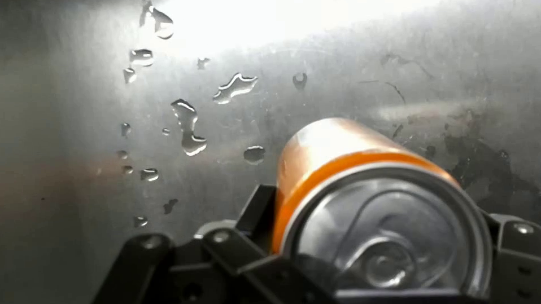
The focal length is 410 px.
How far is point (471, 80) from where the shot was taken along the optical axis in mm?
205

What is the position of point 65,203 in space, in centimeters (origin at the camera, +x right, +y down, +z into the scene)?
(-10.8, 2.8, 21.8)

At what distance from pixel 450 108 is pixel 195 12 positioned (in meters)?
0.141

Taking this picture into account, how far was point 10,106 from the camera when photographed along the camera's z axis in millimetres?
188

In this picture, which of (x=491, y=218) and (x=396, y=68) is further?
(x=396, y=68)

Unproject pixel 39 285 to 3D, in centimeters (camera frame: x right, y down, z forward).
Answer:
(-10.9, 6.3, 19.5)

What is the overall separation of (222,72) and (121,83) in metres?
0.057

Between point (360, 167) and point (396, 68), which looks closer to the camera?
point (360, 167)

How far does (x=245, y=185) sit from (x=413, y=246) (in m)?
0.127

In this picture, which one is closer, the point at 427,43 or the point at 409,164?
the point at 409,164

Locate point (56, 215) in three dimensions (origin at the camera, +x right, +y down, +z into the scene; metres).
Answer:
(-0.109, 0.033, 0.211)

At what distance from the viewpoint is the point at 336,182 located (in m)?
0.115

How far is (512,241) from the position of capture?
11.7cm

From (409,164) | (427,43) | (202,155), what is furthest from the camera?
(202,155)

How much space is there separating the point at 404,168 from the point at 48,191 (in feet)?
0.573

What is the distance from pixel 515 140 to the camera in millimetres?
204

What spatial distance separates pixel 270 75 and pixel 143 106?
0.238ft

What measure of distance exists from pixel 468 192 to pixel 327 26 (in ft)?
0.365

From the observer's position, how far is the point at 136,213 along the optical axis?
0.785ft

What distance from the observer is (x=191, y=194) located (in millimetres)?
235

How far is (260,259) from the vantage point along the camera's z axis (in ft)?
0.342

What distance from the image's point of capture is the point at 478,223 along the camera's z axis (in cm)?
11.5

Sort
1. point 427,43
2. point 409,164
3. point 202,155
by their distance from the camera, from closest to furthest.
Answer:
point 409,164 < point 427,43 < point 202,155
